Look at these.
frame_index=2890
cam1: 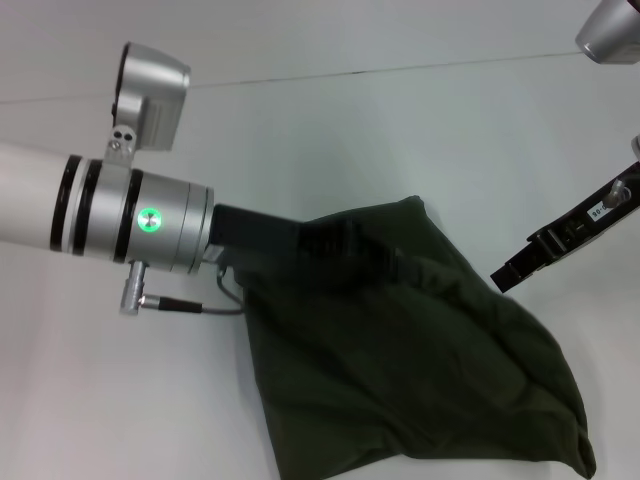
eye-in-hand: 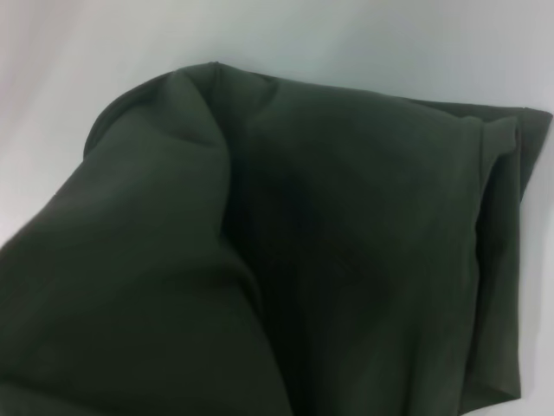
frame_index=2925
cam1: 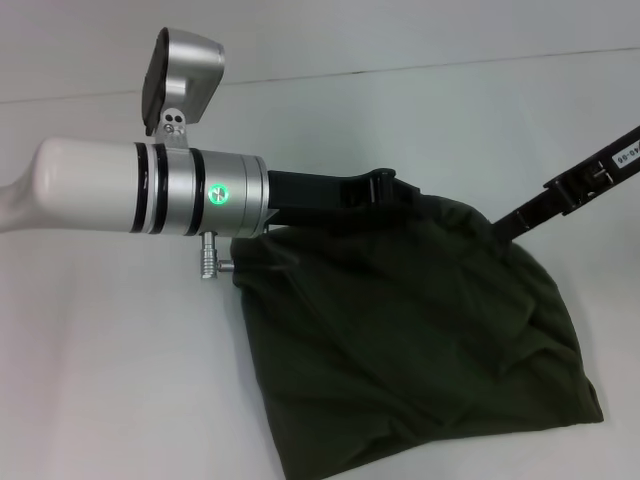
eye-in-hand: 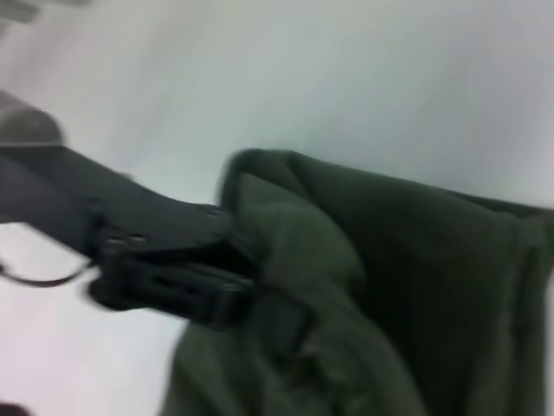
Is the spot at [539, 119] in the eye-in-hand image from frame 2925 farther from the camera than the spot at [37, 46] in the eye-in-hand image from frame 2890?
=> nope
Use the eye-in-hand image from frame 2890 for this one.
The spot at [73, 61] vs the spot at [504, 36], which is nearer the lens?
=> the spot at [504, 36]
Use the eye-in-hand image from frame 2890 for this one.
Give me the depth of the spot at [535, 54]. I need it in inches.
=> 10.7 in
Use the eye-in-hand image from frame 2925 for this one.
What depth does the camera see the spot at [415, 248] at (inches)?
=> 13.0 in
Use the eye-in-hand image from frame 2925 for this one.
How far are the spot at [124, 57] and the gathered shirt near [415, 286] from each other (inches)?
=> 17.2 in
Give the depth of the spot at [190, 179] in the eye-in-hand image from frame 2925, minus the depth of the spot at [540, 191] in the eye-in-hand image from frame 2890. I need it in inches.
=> 8.0 in
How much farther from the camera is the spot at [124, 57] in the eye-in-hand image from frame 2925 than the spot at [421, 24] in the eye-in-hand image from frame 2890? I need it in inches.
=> 11.6 in
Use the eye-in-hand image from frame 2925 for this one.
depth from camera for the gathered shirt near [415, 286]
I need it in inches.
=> 12.8 in
